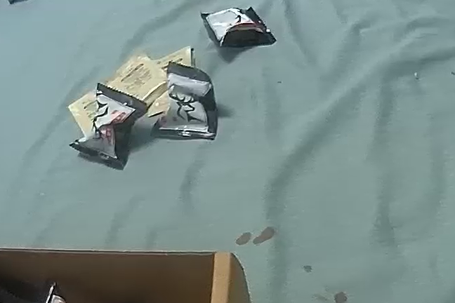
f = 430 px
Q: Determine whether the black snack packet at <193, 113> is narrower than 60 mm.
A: yes
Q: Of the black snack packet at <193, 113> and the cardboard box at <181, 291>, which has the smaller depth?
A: cardboard box
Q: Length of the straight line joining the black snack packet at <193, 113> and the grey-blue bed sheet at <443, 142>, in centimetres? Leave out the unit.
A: 19.1
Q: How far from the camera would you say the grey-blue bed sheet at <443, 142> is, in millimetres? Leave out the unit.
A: 289
